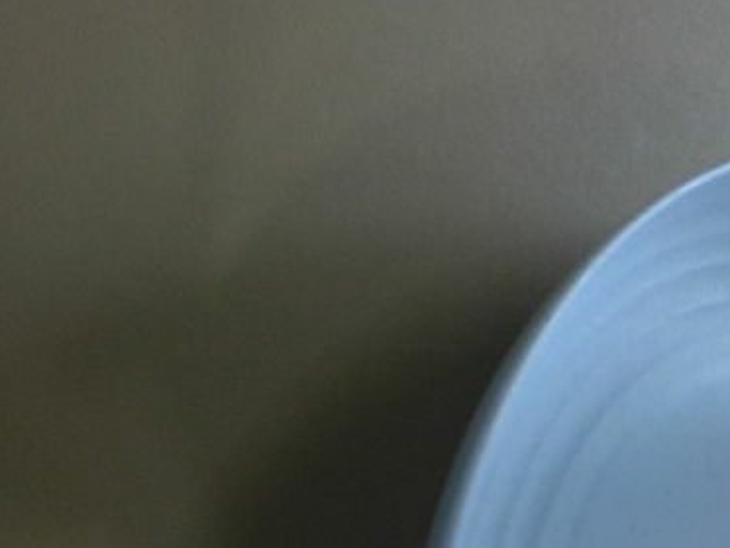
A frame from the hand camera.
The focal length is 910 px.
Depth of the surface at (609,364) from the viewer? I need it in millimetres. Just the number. 191
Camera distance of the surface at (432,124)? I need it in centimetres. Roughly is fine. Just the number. 21
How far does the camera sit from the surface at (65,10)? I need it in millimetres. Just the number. 182
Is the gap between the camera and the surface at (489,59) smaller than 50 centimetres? Yes.
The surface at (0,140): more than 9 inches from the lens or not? No.
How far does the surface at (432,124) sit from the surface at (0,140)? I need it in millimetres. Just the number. 93
